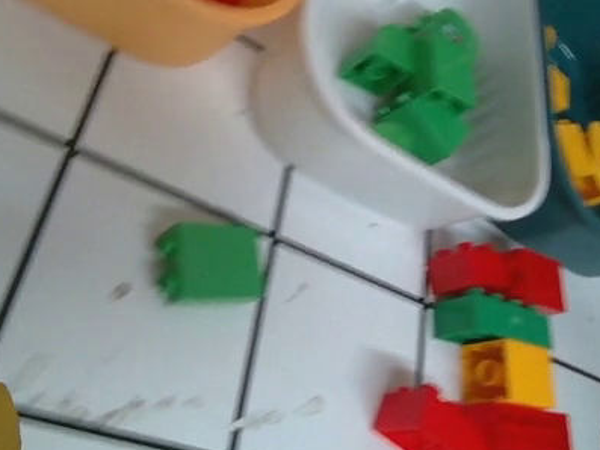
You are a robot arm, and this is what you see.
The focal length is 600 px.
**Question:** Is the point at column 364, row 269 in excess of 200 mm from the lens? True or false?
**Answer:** true

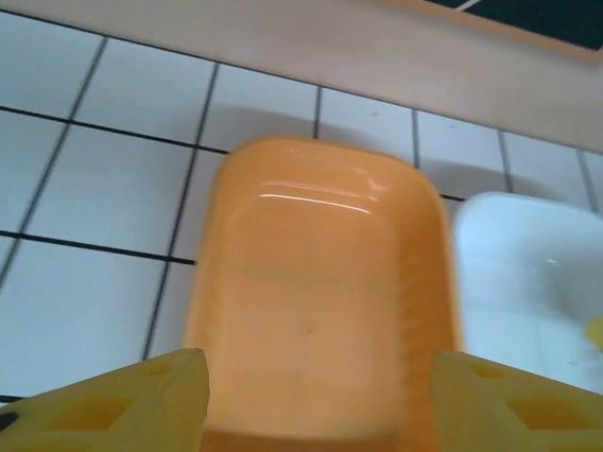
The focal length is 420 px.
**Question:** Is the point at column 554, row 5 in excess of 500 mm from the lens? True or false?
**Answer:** false

